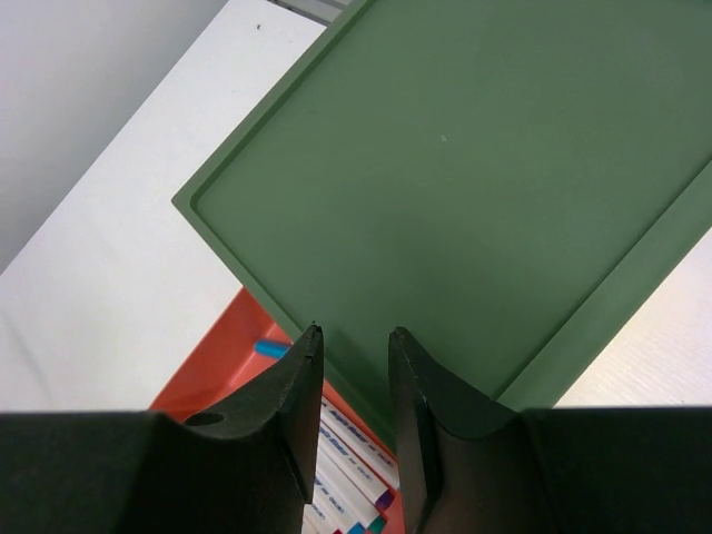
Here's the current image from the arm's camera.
Input: Which of the surface at 575,114 or the surface at 401,39 is the shorter distance from the camera?
(1) the surface at 401,39 (2) the surface at 575,114
Output: 2
Input: If you stretched a string from the surface at 37,361 straight to the surface at 575,114, how long would it be?
(1) 61.8 centimetres (2) 112.7 centimetres
Output: 1
Input: is the surface at 37,361 behind the surface at 684,494 depth-wise
(1) No (2) Yes
Output: 2
Input: How far does the surface at 11,164 lie from the point of view of this shot?
(1) 121.3 centimetres (2) 60.9 centimetres
Output: 2
Input: How much is the distance from the surface at 11,164 to the surface at 684,494?
(1) 285.8 centimetres (2) 150.8 centimetres (3) 541.9 centimetres (4) 79.5 centimetres
Output: 4
Input: Is the distance from the camera to the surface at 369,320 greater than the distance to the surface at 78,49?
(1) Yes (2) No
Output: 2
